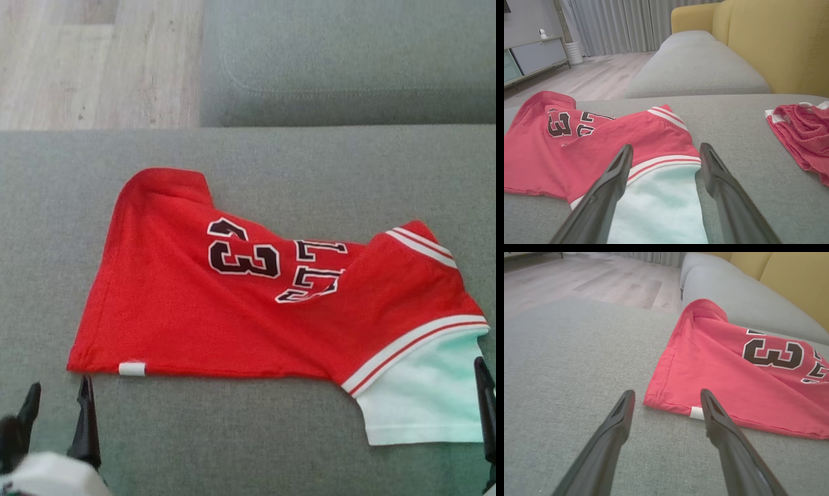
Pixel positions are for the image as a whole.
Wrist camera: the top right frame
> Not the pixel distance, the real one: how far is the spot at pixel (636, 204) from the sleeve near (661, 203)? (in mm)
roughly 28 millimetres
> Please tell me whether the spot at pixel (598, 76) or the sleeve near (661, 203) is farther from the camera.
the spot at pixel (598, 76)
> In this picture, how far from the camera is the spot at pixel (621, 215)? (in mm)
roughly 169 millimetres
> Check whether the spot at pixel (790, 87) lies at a greater depth than the spot at pixel (743, 37).
no
> What's the camera depth reading for the spot at pixel (636, 204)? (in mm)
roughly 176 millimetres
> Give me the direct distance from the spot at pixel (721, 34) to the spot at pixel (790, 87). (in mm)
roughly 1370 millimetres
